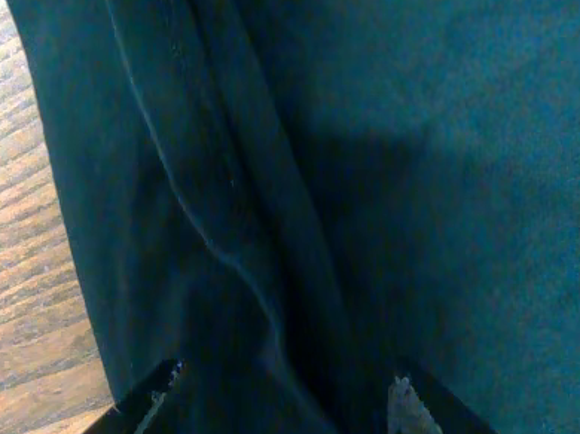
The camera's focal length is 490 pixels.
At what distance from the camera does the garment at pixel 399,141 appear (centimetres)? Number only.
11.4
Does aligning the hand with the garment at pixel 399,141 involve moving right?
yes
